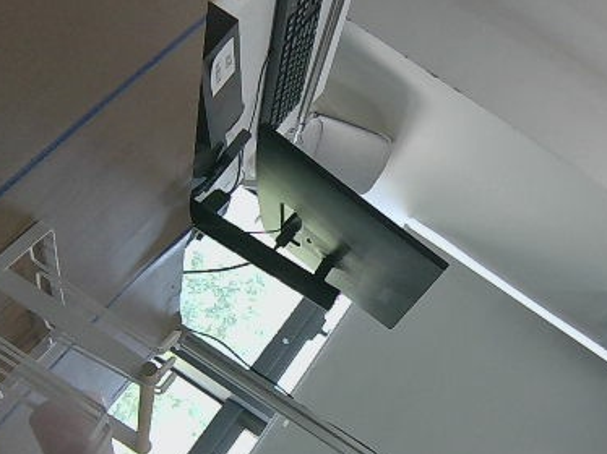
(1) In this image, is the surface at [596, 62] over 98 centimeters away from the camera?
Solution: Yep
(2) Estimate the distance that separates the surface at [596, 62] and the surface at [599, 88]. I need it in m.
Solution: 0.085
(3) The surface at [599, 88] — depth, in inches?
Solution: 94.8
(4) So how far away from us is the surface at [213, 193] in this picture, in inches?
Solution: 59.3
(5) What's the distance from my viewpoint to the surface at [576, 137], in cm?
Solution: 231.1
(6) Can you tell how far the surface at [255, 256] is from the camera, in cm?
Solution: 124.7
